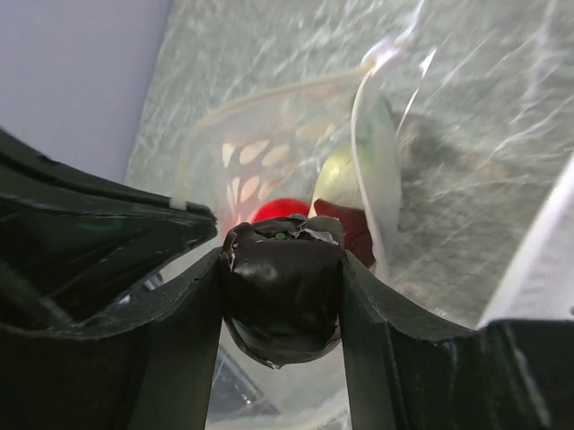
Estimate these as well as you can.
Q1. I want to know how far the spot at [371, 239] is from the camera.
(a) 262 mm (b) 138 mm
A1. (a)

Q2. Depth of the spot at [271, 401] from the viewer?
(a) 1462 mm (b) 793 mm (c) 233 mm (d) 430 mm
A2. (d)

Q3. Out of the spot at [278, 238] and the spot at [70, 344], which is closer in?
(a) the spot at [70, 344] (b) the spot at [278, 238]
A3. (a)

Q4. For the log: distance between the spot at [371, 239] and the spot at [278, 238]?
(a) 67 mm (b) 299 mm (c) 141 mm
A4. (c)

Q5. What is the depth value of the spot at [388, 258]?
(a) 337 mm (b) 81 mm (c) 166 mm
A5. (a)

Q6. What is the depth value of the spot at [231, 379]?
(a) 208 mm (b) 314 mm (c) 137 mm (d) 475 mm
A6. (d)

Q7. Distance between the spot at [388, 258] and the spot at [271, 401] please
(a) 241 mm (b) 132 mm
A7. (a)

